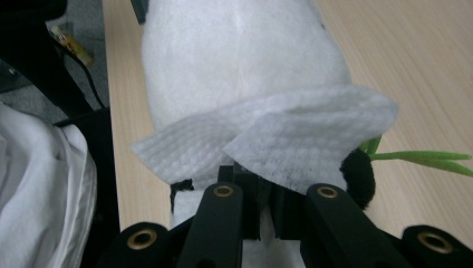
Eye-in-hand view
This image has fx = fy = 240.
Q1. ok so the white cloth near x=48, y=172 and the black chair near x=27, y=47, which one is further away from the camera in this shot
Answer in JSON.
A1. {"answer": "black chair"}

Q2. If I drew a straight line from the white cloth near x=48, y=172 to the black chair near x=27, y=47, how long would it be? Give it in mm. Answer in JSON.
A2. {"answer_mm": 218}

